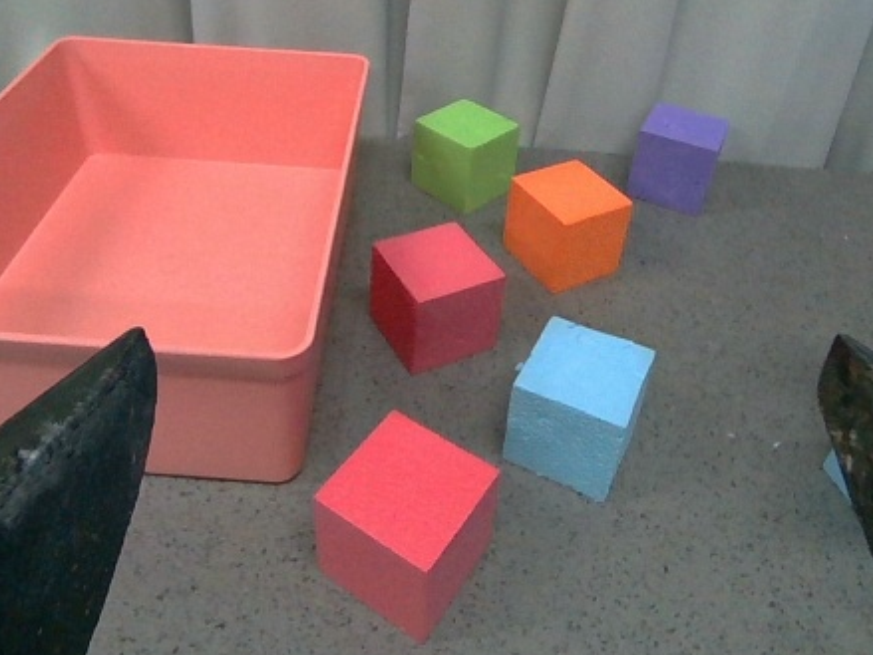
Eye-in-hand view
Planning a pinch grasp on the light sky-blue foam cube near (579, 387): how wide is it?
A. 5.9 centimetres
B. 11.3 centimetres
A. 5.9 centimetres
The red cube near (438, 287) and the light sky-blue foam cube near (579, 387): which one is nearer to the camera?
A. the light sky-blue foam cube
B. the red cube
A. the light sky-blue foam cube
